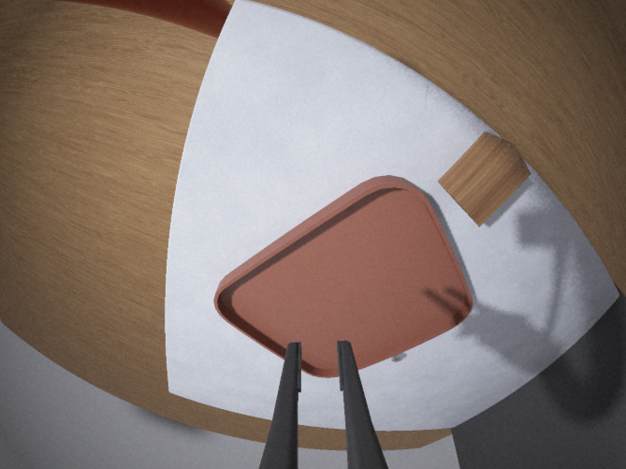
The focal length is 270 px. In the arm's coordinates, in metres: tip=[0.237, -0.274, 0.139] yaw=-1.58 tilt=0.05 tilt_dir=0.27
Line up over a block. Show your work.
Block: at (485, 176)
Going straight down, the gripper lands at: (317, 221)
Offset right in the image ≈ 0.119 m
Offset up in the image ≈ 0.059 m
Image right, in the arm's axes = (cos(yaw), sin(yaw)) = (cos(-1.58), sin(-1.58)) = (-0.009, -1.000)
Image up, in the arm's axes = (-sin(yaw), cos(yaw)) = (1.000, -0.009)
Move = offset right · image right + offset up · image up = 0.119 · (-0.009, -1.000) + 0.059 · (1.000, -0.009) = (0.058, -0.120) m
Goal = tip + move = (0.237, -0.274) + (0.058, -0.120) = (0.295, -0.394) m
Length of the move = √(0.058² + (-0.120)²) = 0.133 m
Lined up to begin with (within 0.02 m)? 0.133 ≥ 0.02, so no
